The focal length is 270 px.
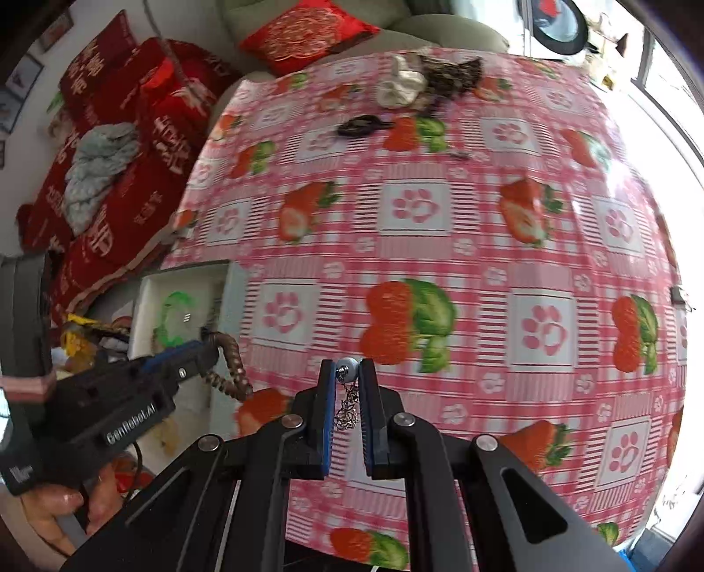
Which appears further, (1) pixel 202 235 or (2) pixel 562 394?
(1) pixel 202 235

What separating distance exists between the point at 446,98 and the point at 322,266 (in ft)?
0.986

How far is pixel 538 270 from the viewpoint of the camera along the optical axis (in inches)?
7.95

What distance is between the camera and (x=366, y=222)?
0.273 m

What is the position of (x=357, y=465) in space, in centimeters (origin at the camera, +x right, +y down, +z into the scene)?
(1.2, 14.8, 21.1)

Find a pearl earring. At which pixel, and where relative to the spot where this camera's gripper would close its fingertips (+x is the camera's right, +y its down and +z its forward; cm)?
[348,368], offset (0.0, -0.5, -0.6)

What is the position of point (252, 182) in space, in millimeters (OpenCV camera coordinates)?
(-136, -173, 356)

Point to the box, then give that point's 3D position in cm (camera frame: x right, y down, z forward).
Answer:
(148, 299), at (-31.2, -0.1, 34.7)

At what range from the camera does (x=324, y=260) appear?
0.277 m

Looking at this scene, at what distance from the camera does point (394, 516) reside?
185 millimetres

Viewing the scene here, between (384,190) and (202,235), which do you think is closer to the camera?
(384,190)

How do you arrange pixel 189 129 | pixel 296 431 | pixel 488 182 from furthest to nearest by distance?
pixel 189 129, pixel 488 182, pixel 296 431

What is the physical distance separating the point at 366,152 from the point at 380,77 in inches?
8.41

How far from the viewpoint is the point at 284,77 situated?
44.9cm

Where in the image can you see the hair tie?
(233, 368)

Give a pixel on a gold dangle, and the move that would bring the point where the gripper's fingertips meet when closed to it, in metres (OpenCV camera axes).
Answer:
(348, 409), offset (0.001, 0.017, -0.004)

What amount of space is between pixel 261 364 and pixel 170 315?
17.8cm

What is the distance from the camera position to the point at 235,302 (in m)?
0.279

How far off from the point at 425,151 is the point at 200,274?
1.043ft

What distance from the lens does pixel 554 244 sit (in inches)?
7.93

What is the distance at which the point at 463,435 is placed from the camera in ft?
0.624
